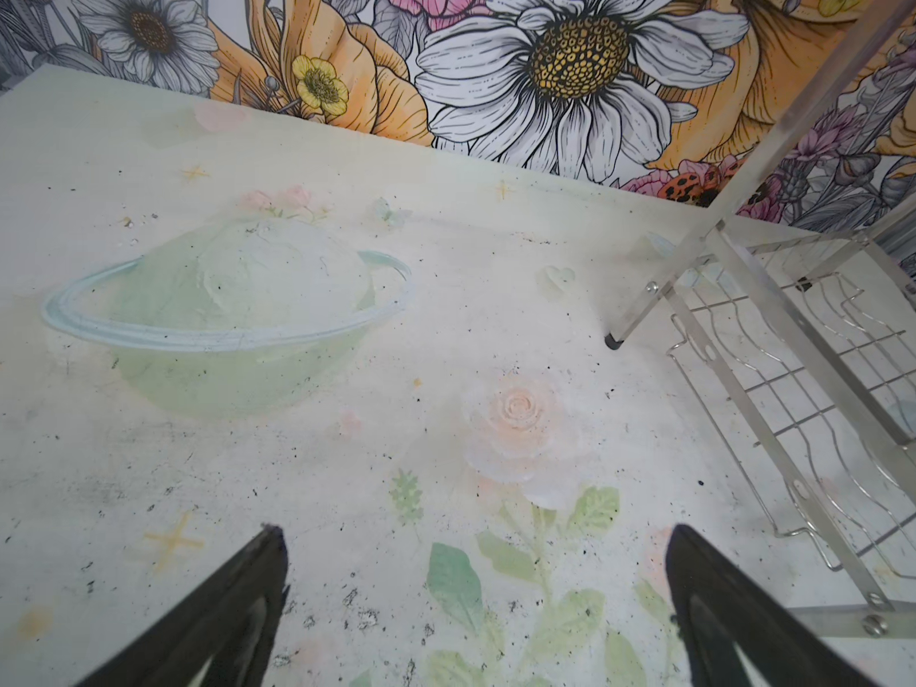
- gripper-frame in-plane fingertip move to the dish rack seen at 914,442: 211 millimeters right, 41 millimeters down.
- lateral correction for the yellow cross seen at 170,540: Left.
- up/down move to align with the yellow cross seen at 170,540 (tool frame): 123 millimeters down.
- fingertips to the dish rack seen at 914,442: 229 millimeters.
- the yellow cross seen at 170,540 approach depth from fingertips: 97 millimeters.
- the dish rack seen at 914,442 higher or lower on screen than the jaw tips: Higher.
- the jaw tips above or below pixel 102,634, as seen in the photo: Above.
